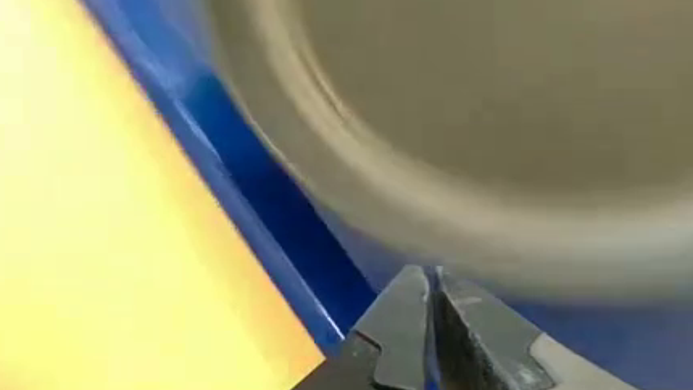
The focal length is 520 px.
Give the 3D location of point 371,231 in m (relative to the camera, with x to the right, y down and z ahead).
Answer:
(0.009, 0.013, 0.188)

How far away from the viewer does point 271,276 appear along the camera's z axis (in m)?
0.18

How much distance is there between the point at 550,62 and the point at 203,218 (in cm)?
14.1

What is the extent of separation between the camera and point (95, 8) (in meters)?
0.22

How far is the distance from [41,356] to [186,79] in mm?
134

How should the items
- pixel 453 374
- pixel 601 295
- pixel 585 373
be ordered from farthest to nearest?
pixel 601 295
pixel 453 374
pixel 585 373

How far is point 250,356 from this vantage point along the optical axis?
0.20 metres

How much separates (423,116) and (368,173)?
2.8 cm

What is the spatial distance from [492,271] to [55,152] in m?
0.19

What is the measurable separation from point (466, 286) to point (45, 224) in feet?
0.67

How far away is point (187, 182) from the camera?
0.21 meters

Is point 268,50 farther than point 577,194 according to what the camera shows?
Yes

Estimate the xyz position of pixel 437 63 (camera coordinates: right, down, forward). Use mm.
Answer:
(33, -46, 185)

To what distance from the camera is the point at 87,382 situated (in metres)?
0.22

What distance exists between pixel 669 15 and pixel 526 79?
0.05 m

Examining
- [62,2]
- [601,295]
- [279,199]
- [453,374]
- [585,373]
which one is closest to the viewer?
[585,373]

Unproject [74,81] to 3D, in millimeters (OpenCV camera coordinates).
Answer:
(-115, -48, 232)

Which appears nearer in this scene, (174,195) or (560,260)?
(560,260)

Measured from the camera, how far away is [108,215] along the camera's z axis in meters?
0.22

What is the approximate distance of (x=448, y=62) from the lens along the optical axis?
0.18 metres

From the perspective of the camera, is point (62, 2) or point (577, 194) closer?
point (577, 194)

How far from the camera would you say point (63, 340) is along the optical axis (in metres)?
0.23

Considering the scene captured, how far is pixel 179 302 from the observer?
8.33 inches
